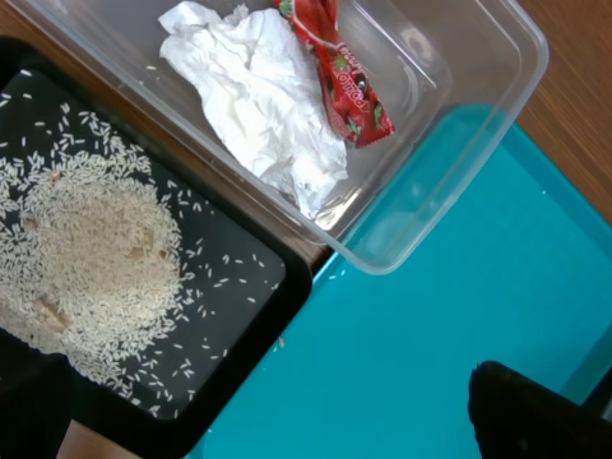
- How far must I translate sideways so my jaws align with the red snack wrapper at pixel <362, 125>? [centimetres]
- 6.1 centimetres right
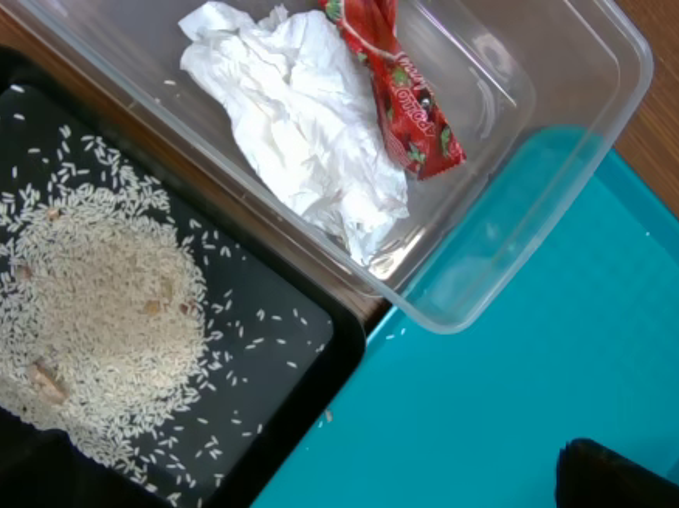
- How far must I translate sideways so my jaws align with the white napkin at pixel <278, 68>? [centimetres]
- 2.4 centimetres left
